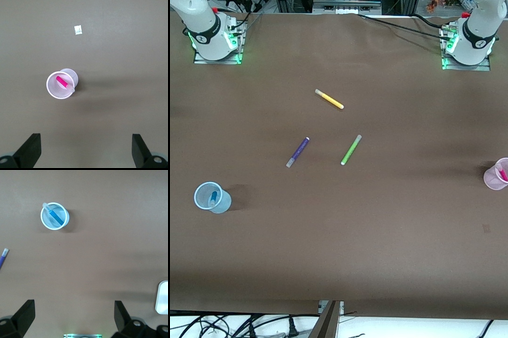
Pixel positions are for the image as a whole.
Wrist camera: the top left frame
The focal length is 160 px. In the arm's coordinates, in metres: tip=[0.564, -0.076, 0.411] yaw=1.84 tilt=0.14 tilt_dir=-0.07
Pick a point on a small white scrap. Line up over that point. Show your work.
Small white scrap: pixel (78, 29)
Spot straight below the gripper: (99, 71)
Offset right in the picture: about -0.070 m
Offset up in the picture: about 0.148 m
Picture right, in the arm's axes = (cos(yaw), sin(yaw)) = (cos(1.84), sin(1.84)) = (-0.266, 0.964)
Picture up, in the arm's axes = (-sin(yaw), cos(yaw)) = (-0.964, -0.266)
Move = offset right * picture right + offset up * picture up = -0.070 * (-0.266, 0.964) + 0.148 * (-0.964, -0.266) = (-0.124, -0.107) m
New position = tip + move = (0.564, -0.076) + (-0.124, -0.107) = (0.440, -0.183) m
Length of the move = sqrt((-0.124)^2 + (-0.107)^2) = 0.164 m
Lined up before the move (within 0.02 m)? 0.164 >= 0.02, so no
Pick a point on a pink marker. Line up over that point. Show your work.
Pink marker: pixel (62, 82)
Spot straight below the gripper: (99, 71)
Offset right in the picture: about -0.125 m
Offset up in the picture: about -0.030 m
Picture right, in the arm's axes = (cos(yaw), sin(yaw)) = (cos(1.84), sin(1.84)) = (-0.266, 0.964)
Picture up, in the arm's axes = (-sin(yaw), cos(yaw)) = (-0.964, -0.266)
Move = offset right * picture right + offset up * picture up = -0.125 * (-0.266, 0.964) + (-0.030) * (-0.964, -0.266) = (0.062, -0.113) m
New position = tip + move = (0.564, -0.076) + (0.062, -0.113) = (0.626, -0.189) m
Length of the move = sqrt(0.062^2 + (-0.113)^2) = 0.129 m
Lined up before the move (within 0.02 m)? 0.129 >= 0.02, so no
